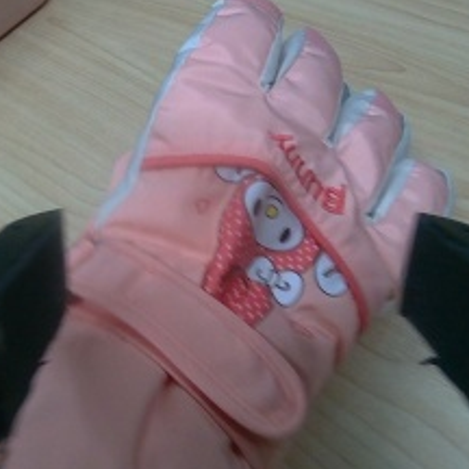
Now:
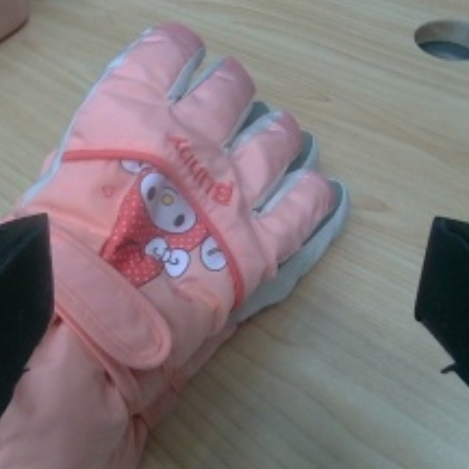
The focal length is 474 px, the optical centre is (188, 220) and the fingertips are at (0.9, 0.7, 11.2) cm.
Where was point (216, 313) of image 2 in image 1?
[339, 348]
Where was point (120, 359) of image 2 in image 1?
[249, 424]
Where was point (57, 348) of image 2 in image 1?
[176, 418]
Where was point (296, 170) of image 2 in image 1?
[401, 161]
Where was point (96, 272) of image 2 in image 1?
[204, 313]
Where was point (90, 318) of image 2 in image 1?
[208, 375]
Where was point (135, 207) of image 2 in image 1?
[241, 226]
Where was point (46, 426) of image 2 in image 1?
out of view
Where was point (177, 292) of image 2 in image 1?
[294, 325]
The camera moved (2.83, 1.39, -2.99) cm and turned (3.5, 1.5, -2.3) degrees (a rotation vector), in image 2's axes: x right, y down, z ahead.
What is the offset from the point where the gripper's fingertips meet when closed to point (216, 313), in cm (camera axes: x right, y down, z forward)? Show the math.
Same point in image 1: (339, 348)
Lens distortion: small
With the camera's turn undone = (339, 348) rotated by (-3.5, -1.5, 2.3) degrees = (322, 384)
Shift in x = 322 - 216 = 106 px
Pixels from centre = 322 - 188 = 134 px
Depth = (focal length * move right - pixels from centre * move ahead) / shift = (474 * 2.83 - 134 * (-2.99)) / 106 = (1341.42 - (-400.66)) / 106 = 1742.08 / 106 = 16.4 cm
Right of the camera = (x - centre x) * depth / focal length = (216 - 188) * 16.4 / 474 = 1.0 cm
Down from the camera = (y - centre y) * depth / focal length = (313 - 220) * 16.4 / 474 = 3.2 cm
Offset = (right, down, depth) - fingertips = (1.0, 3.2, 16.4) - (0.9, 0.7, 11.2) = (0.1, 2.5, 5.2) cm
Between the fingers? no
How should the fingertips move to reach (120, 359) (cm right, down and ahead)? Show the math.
Same point in image 1: (249, 424)
Lens distortion: small
With the camera's turn undone = (249, 424) rotated by (-3.5, -1.5, 2.3) degrees = (229, 461)
Shift in x = 229 - 120 = 109 px
Pixels from centre = 229 - 188 = 41 px
Depth = (focal length * move right - pixels from centre * move ahead) / shift = (474 * 2.83 - 41 * (-2.99)) / 109 = (1341.42 - (-122.59)) / 109 = 1464.01 / 109 = 13.4 cm
Right of the camera = (x - centre x) * depth / focal length = (120 - 188) * 13.4 / 474 = -1.9 cm
Down from the camera = (y - centre y) * depth / focal length = (359 - 220) * 13.4 / 474 = 3.9 cm
Offset = (right, down, depth) - fingertips = (-1.9, 3.9, 13.4) - (0.9, 0.7, 11.2) = (-2.8, 3.2, 2.2) cm
Between the fingers? no
